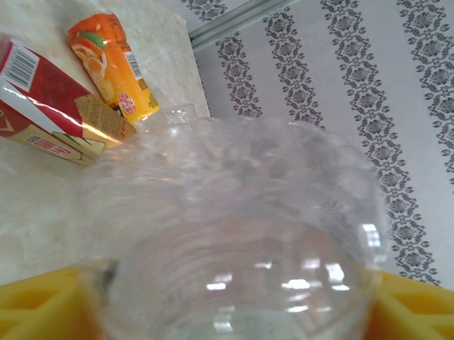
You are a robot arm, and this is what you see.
What gripper opening do I need for the orange bottle? Roughly is fine. Tell me briefly. Answer: Just about 6 cm.
What's the z-distance of the orange bottle from the camera? Roughly is fine. Answer in a sentence. Answer: That's 31 cm.
